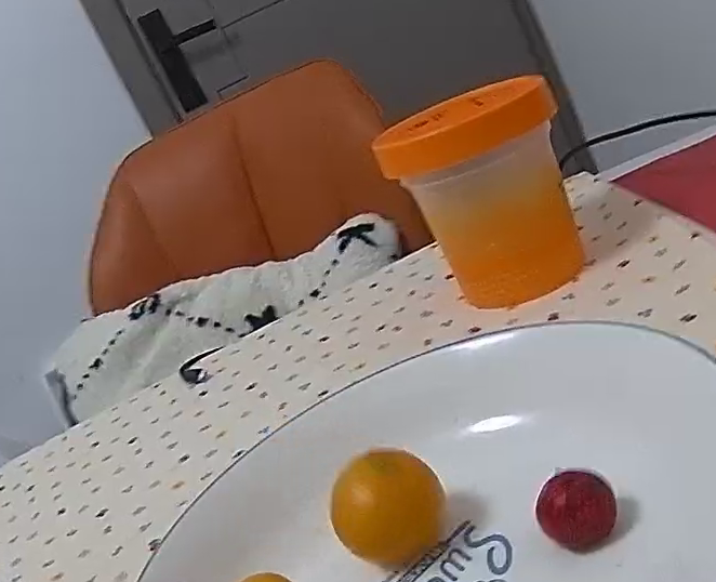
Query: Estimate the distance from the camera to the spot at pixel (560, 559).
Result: Somewhere near 0.23m.
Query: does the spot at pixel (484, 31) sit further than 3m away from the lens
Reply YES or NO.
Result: NO
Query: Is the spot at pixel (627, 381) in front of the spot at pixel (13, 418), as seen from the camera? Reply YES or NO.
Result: YES
